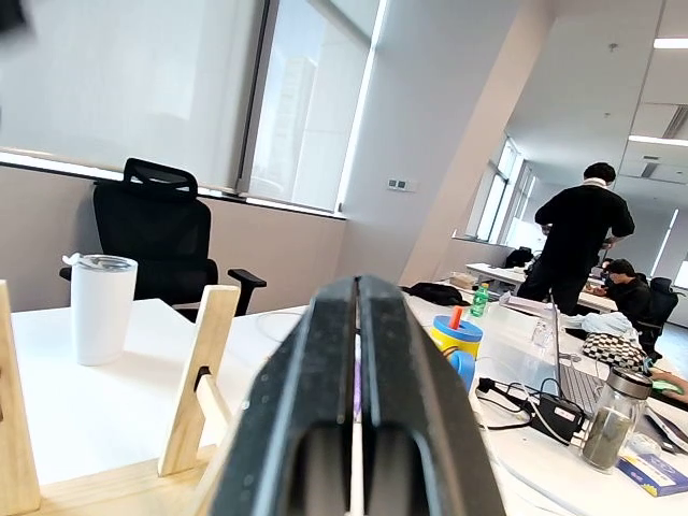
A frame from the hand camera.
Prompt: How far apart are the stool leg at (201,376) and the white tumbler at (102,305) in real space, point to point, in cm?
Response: 38.2 cm.

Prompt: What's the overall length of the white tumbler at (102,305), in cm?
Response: 18.2 cm.

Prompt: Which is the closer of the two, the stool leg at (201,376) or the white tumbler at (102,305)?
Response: The stool leg.

